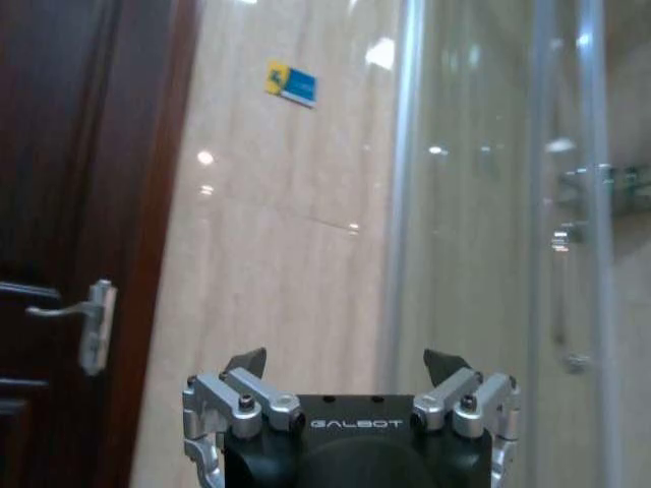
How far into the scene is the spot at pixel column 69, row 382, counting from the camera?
69 centimetres
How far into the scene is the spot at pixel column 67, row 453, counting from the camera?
68 centimetres
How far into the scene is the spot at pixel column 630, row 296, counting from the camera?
105 centimetres
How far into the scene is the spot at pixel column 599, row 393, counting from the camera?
44 centimetres
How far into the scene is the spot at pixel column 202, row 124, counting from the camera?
75 centimetres
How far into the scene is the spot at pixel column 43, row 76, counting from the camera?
73 centimetres
